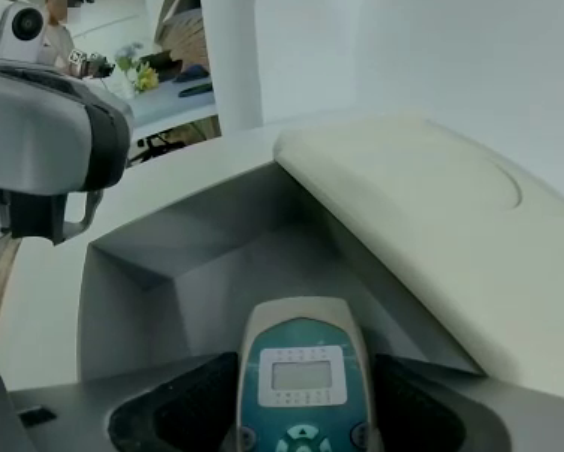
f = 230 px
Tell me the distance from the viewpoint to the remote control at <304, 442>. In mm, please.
58
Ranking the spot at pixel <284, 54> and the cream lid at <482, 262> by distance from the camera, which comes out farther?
spot at pixel <284, 54>
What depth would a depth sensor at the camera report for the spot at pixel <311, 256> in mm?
161
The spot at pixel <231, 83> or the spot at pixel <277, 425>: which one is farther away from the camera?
spot at pixel <231, 83>
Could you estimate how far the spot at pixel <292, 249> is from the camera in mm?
168
